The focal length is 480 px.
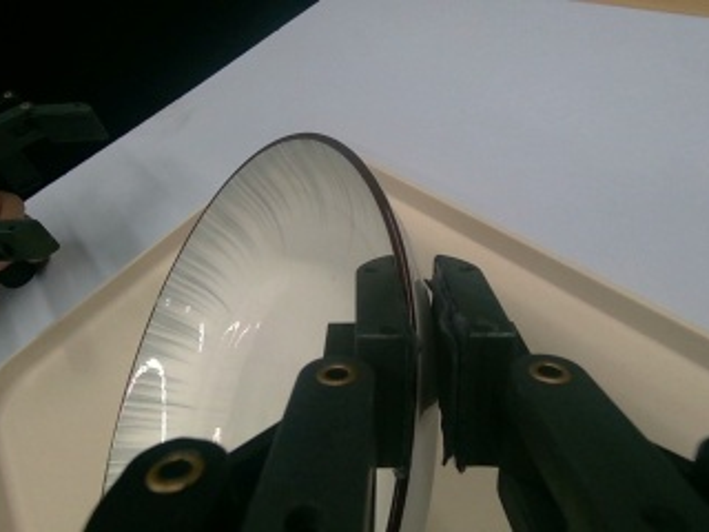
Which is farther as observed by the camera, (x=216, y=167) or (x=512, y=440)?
(x=216, y=167)

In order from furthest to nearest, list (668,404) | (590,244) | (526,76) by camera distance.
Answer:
(526,76) > (590,244) > (668,404)

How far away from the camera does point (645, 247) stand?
0.722 ft

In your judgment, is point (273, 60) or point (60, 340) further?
point (273, 60)

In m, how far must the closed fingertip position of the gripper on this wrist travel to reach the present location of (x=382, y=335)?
0.036

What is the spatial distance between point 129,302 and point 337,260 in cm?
18.7

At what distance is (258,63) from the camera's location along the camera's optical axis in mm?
462

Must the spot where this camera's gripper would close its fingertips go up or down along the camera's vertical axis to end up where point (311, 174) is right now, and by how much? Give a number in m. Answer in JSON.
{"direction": "up", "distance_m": 0.040}

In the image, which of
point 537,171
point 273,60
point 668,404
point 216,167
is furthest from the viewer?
point 273,60

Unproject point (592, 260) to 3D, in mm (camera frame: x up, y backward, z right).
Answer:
(3, -224, 113)

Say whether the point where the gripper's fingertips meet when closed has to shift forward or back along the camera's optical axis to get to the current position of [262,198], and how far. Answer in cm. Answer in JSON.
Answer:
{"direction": "forward", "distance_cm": 8.6}

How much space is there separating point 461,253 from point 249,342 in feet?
0.374

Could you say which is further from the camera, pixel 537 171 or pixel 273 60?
pixel 273 60

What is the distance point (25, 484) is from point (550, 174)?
320mm

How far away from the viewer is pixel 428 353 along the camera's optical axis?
0.084m

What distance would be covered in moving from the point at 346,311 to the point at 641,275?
137mm

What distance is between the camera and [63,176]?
0.450 metres

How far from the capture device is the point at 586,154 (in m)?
0.266

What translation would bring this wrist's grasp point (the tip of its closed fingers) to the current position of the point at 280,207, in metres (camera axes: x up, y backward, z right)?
(0.030, -0.082, -0.043)

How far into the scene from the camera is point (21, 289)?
354 mm

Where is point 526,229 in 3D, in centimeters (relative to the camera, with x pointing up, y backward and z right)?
(1.9, -24.7, 9.0)

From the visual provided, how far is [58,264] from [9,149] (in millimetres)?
86

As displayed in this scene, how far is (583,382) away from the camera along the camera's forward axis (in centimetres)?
6.7

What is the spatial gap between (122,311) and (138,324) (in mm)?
21

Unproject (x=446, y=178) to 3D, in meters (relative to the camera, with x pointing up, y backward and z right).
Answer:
(0.053, -0.288, 0.056)

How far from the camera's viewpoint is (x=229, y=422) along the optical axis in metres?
0.201

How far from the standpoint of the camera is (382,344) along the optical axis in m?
0.077
